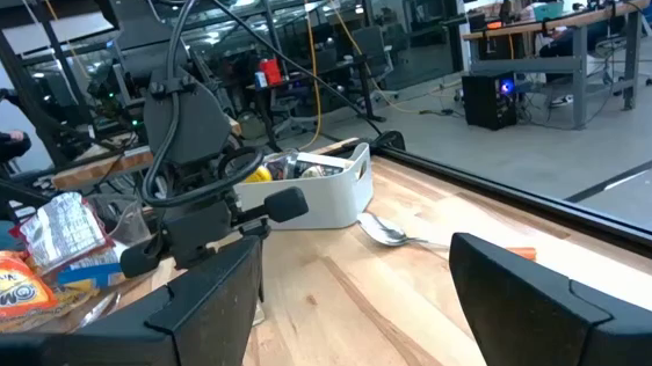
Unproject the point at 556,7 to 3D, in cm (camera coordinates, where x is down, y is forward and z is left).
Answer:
(-132.3, 283.8, -173.7)

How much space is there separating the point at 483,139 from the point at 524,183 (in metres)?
1.023

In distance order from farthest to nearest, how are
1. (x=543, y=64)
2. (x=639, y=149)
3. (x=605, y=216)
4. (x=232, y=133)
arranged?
(x=543, y=64)
(x=639, y=149)
(x=605, y=216)
(x=232, y=133)

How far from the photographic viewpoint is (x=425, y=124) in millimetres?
4274

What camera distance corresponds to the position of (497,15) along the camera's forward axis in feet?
11.356

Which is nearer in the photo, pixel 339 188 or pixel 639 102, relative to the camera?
pixel 339 188

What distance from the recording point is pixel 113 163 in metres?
1.672

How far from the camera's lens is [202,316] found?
6.7 cm

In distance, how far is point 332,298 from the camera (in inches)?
15.47

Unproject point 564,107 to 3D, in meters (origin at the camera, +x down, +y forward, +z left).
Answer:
(-0.717, 3.545, -2.255)

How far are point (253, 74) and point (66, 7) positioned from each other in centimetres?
181.4

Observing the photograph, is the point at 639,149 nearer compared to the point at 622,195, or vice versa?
the point at 622,195

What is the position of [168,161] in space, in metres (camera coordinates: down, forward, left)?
(-0.016, 0.292, 0.121)

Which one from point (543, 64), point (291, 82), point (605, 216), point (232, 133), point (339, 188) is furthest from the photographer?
point (291, 82)

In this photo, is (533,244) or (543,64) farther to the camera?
(543,64)

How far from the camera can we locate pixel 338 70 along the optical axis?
188.70 inches

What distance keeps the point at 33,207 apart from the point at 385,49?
15.451 feet

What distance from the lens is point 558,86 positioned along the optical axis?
317.4cm

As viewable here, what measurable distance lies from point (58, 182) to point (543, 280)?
6.431 ft

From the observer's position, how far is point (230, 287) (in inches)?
3.11

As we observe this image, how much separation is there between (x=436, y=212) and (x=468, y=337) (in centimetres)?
22.5

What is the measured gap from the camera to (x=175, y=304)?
6.6 cm

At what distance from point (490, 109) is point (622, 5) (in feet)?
3.715
